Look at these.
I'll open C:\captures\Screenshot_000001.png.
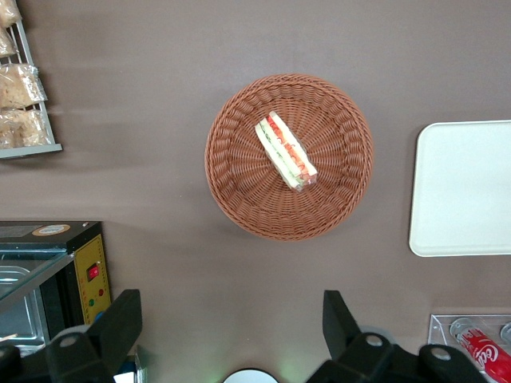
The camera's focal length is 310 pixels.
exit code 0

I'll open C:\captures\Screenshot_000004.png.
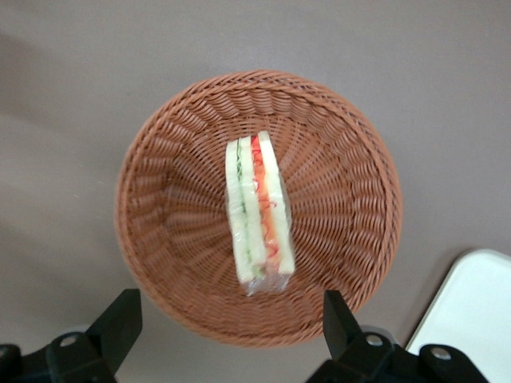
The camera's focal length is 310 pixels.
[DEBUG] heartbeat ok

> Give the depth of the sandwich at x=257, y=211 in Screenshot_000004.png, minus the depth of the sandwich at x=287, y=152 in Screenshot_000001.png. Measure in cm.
-22.7 cm.
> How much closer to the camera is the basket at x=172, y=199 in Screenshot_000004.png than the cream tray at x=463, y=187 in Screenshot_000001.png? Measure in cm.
23.6 cm.
